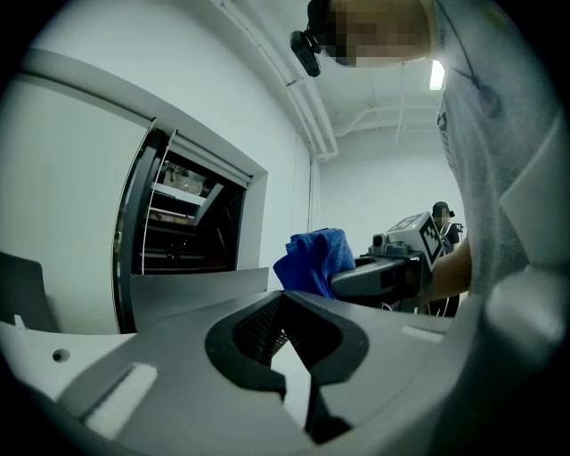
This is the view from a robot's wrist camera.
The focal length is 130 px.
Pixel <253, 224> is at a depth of 107.1 centimeters.
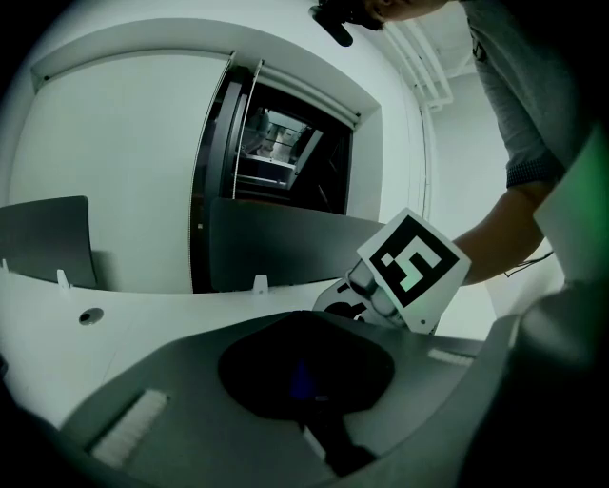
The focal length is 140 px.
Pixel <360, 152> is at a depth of 80.8 centimeters.
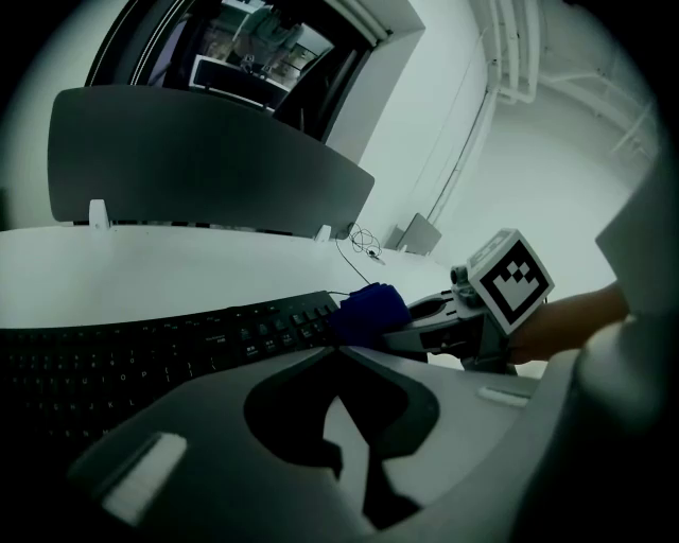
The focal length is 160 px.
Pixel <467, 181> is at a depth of 106.8 centimeters.
